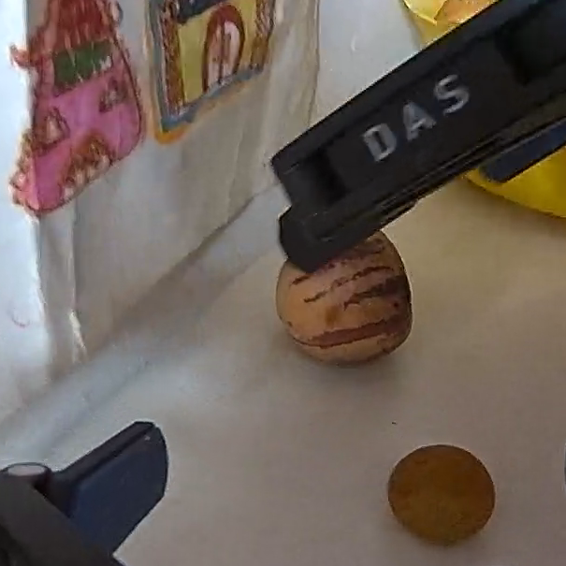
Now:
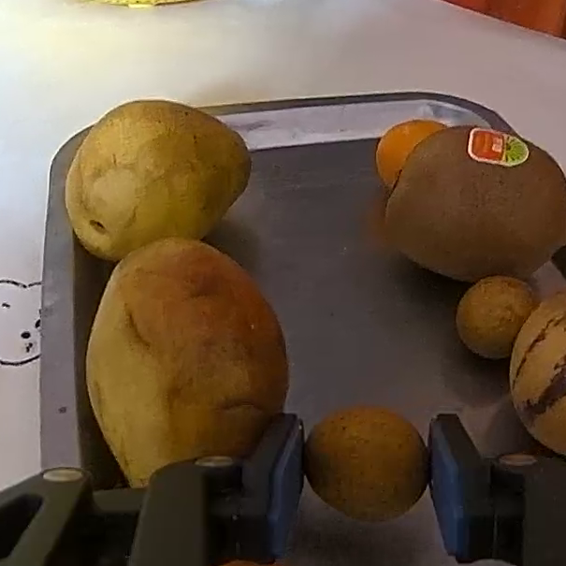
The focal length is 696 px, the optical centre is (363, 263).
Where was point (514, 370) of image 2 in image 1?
out of view
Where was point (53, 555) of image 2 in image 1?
on the gripper
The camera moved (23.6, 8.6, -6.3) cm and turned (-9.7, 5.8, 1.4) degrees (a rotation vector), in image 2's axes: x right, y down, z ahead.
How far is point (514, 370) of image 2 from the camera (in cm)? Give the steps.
In image 1: out of view, so can't triangulate
Depth by eye: about 18.6 cm
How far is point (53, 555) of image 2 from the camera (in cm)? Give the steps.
In image 1: it moves with the camera, so can't triangulate
Depth by eye: about 7.1 cm
